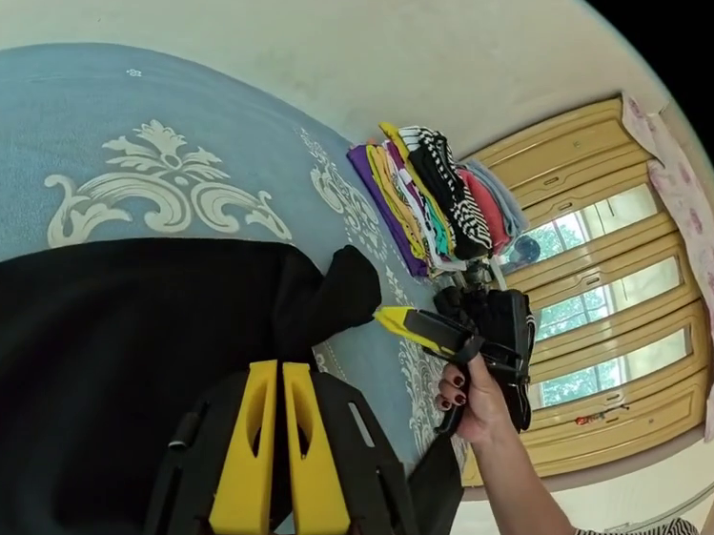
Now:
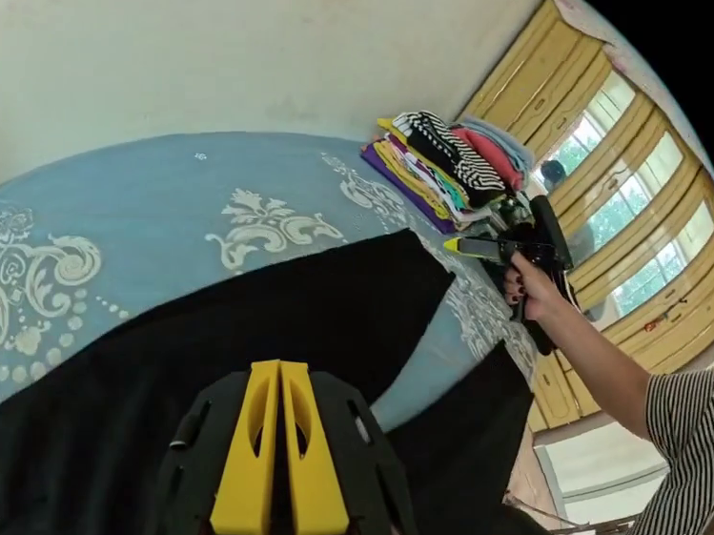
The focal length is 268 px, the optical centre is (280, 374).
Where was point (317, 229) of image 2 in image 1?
[254, 214]
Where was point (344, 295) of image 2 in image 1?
[259, 341]
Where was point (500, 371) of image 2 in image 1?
[439, 466]
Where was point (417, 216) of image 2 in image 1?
[389, 245]
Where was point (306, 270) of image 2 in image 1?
[203, 278]
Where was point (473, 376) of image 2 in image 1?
[411, 480]
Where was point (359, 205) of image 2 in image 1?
[328, 205]
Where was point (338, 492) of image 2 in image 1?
on the gripper
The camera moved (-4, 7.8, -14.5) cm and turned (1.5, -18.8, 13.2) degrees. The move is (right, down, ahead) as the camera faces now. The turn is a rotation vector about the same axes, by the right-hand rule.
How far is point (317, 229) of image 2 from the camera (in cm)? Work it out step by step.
Match in image 1: (254, 214)
Lens distortion: too large to triangulate
Depth ≈ 37.3 cm
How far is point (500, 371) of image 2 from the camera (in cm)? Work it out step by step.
Match in image 1: (439, 466)
Lens distortion: too large to triangulate
Depth ≈ 38.4 cm
